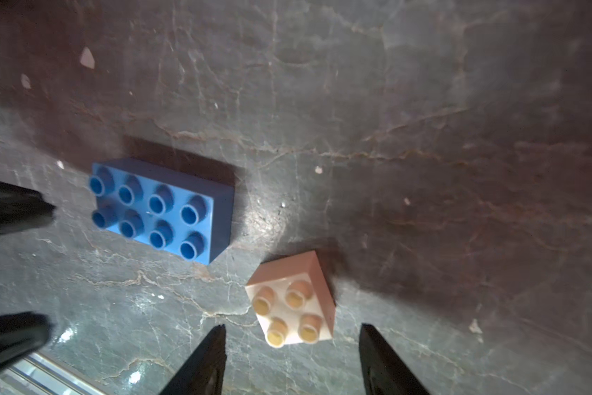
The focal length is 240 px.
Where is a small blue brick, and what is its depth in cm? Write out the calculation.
Pixel: (170, 210)
Opposite edges: (90, 189), (230, 229)
Size in pixels = sqrt((230 - 90)^2 + (229 - 189)^2) = 146 px
True size ≈ 6.7 cm
Depth = focal length * true size / size in pixels = 240 * 6.7 / 146 = 11.0 cm
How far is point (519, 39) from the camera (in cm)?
7.6
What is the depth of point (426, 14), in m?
0.080
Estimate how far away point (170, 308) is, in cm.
15.2
